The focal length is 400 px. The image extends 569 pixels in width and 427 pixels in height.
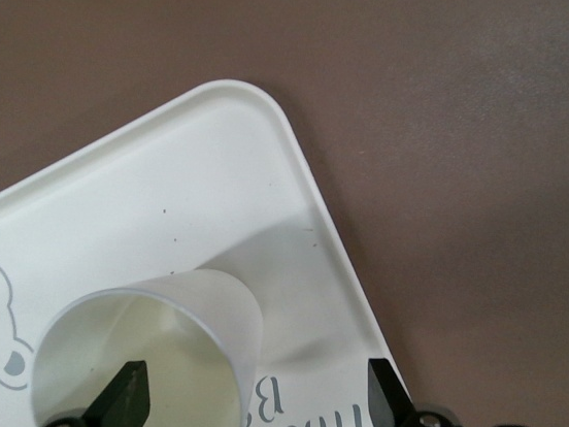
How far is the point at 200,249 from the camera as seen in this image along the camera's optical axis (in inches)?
8.23

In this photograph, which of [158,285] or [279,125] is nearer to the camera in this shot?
[158,285]

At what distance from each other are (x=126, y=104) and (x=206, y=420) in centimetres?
16.0

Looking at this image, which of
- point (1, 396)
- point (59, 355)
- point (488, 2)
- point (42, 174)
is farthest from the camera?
point (1, 396)

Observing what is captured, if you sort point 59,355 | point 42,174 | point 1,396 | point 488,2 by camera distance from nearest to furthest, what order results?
1. point 59,355
2. point 488,2
3. point 42,174
4. point 1,396

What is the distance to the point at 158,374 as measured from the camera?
0.188 m

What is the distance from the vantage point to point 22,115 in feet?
0.720

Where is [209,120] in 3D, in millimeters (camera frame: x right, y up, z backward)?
(-38, 47, -203)

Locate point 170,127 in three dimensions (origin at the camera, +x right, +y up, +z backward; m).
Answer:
(-0.059, 0.044, -0.205)

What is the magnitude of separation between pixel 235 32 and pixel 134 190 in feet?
0.316

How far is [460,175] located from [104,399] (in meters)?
0.173

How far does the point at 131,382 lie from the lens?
0.437ft

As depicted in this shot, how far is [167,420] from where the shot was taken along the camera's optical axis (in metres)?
0.169

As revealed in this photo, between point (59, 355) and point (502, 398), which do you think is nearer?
point (59, 355)

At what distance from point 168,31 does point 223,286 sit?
0.435 feet

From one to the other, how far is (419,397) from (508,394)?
0.142ft

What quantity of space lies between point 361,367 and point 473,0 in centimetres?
18.4

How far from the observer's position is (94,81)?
8.37 inches

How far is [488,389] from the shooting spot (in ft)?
0.641

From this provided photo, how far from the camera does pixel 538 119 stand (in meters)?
0.185

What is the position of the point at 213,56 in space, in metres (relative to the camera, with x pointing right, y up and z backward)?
(-0.036, 0.080, -0.203)

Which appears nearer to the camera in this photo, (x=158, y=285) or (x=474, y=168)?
(x=158, y=285)

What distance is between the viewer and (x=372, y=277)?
0.656ft
